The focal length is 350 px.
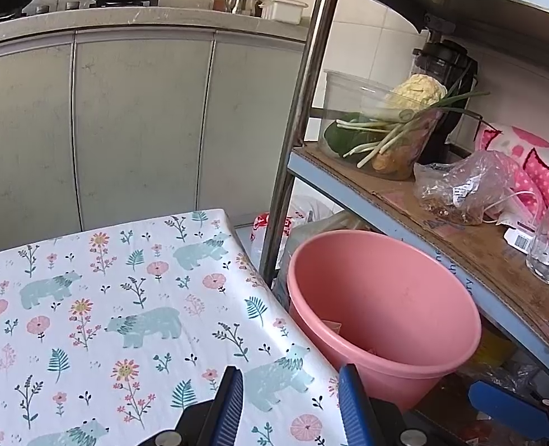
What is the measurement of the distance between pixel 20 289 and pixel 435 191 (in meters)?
0.515

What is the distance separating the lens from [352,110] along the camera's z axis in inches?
21.73

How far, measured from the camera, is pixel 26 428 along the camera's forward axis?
0.158 meters

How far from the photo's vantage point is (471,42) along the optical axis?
65.7 centimetres

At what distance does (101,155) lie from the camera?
88.4 cm

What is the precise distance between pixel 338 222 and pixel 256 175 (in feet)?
2.033

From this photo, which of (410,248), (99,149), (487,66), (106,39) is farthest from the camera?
(99,149)

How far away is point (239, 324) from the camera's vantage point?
28.5 centimetres

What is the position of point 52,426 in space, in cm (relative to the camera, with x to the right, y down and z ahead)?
(-15.5, 12.7, 16.7)

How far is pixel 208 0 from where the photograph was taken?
1.270 metres

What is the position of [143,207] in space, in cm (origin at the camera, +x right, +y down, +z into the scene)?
(-41.6, -6.2, 104.9)

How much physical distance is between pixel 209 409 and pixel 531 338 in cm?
40.5

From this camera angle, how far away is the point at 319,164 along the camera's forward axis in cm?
59.0

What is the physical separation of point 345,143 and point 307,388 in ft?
1.432

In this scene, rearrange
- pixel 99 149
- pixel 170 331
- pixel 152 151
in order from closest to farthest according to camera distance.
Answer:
pixel 170 331
pixel 99 149
pixel 152 151

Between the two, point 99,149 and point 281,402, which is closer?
point 281,402

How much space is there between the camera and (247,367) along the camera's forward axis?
24.5cm

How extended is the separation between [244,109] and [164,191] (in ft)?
1.186

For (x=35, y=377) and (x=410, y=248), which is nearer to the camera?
(x=35, y=377)

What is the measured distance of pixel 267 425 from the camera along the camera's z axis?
20.3cm

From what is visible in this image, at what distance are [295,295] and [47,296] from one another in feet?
0.777

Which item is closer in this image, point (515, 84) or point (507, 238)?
point (507, 238)

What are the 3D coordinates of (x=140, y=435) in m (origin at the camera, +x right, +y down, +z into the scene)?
(-0.091, 0.132, 0.180)
